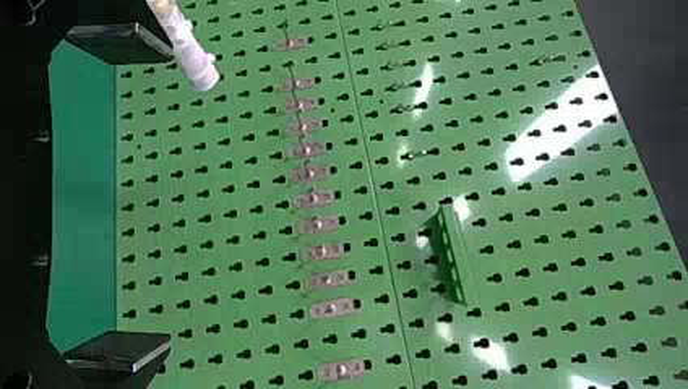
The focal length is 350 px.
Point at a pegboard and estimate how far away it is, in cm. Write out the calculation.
Location: (461, 117)
Edge pixels: (119, 194), (653, 194)
Size in the image = 653 - 119 = 534 px
Actual size ~ 100.5 cm
Distance from the camera = focal length * actual size / size in the image = 350 * 100.5 / 534 = 65.9 cm
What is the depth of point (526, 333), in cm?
58.4
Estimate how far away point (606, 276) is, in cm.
59.9
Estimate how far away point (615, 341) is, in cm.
57.4
